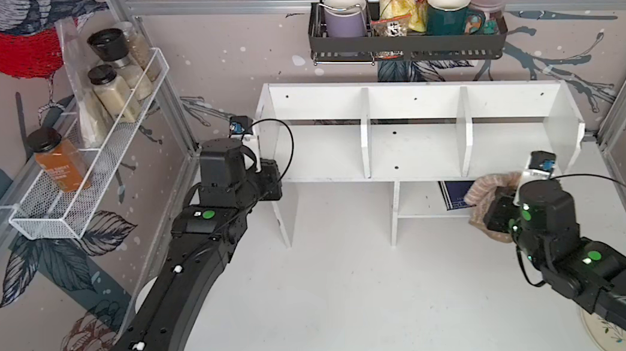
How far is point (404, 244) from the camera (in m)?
1.017
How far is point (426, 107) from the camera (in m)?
0.863
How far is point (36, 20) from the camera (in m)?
0.731
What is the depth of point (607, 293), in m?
0.521
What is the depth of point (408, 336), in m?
0.880
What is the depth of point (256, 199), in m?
0.697
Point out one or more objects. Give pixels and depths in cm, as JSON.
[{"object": "orange spice jar", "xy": [63, 163], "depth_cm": 67.4}, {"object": "lilac mug", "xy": [345, 11], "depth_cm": 80.5}, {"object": "green mug", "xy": [448, 11], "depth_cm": 81.6}, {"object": "yellow snack packet", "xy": [404, 8], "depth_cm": 86.1}, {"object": "clear plastic bag", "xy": [94, 124], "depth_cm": 71.6}, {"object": "white wire spice rack", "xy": [54, 208], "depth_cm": 69.8}]
